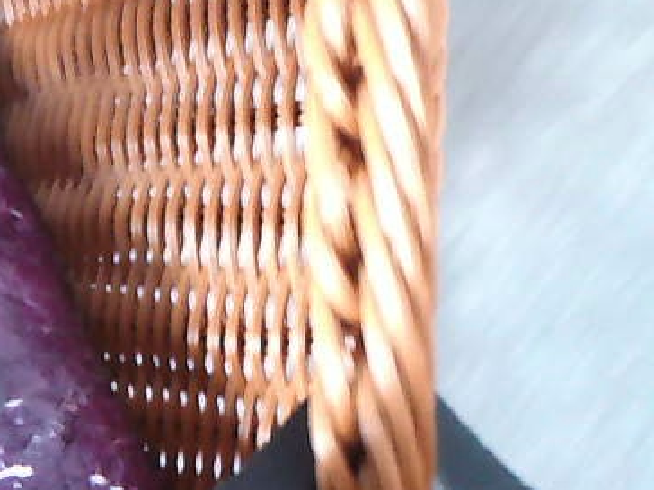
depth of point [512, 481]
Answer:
9.4 centimetres
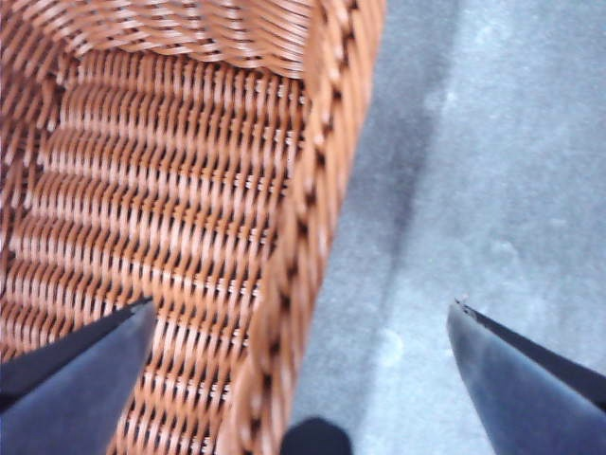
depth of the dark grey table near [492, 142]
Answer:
16.4 centimetres
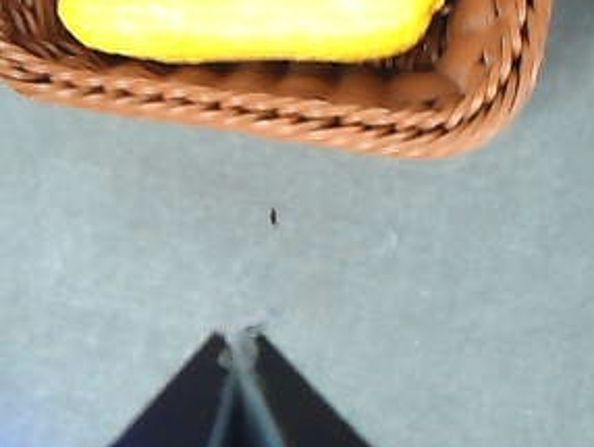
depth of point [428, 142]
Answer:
28.9 centimetres
